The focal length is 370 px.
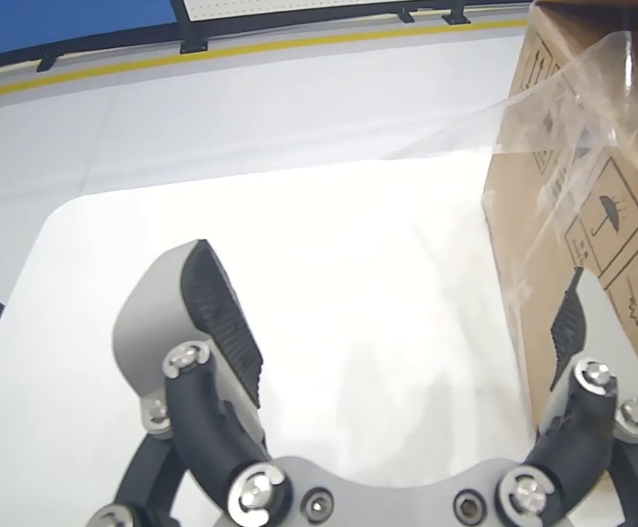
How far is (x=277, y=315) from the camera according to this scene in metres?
0.274

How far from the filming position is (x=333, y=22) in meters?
2.025

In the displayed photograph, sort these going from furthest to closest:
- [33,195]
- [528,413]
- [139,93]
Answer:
[139,93] → [33,195] → [528,413]

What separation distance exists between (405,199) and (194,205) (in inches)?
7.53

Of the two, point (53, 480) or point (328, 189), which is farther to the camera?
point (328, 189)

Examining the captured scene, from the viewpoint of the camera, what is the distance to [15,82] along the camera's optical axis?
1991 millimetres

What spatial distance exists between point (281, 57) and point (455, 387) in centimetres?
200.3

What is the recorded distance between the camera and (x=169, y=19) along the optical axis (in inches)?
75.54

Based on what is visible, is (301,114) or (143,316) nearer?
(143,316)

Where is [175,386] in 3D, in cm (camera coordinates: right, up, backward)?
(-2.9, -2.6, -8.3)

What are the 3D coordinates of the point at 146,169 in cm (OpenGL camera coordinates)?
(-62.1, 34.1, -143.5)

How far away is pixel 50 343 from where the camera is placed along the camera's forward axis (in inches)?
11.37

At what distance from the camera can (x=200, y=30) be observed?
1.967 m

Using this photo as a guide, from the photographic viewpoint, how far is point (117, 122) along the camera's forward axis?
1660 millimetres

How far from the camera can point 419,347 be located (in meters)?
0.241

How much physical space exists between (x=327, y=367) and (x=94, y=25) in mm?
2352

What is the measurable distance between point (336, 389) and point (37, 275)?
0.865ft

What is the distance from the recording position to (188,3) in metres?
1.873

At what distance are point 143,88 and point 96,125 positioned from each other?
0.297 meters

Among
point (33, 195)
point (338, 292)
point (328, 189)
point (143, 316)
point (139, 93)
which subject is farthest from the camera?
point (139, 93)

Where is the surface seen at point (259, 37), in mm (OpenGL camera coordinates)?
(-325, 1219, -1995)

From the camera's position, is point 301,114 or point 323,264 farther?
point 301,114

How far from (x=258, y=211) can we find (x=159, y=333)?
0.254m
